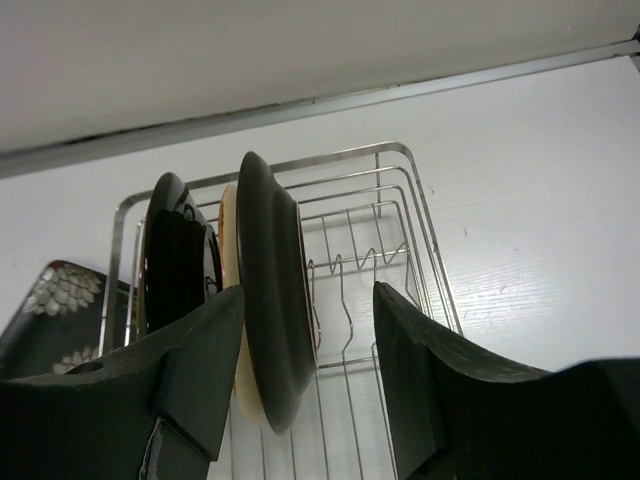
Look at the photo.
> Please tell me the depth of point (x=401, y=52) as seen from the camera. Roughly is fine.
21 in
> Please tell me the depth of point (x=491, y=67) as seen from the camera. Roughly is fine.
22 in
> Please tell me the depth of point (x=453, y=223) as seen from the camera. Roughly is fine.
18 in
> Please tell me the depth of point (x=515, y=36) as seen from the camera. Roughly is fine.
21 in
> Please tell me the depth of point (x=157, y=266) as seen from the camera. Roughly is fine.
9 in
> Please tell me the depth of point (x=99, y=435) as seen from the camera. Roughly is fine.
2 in
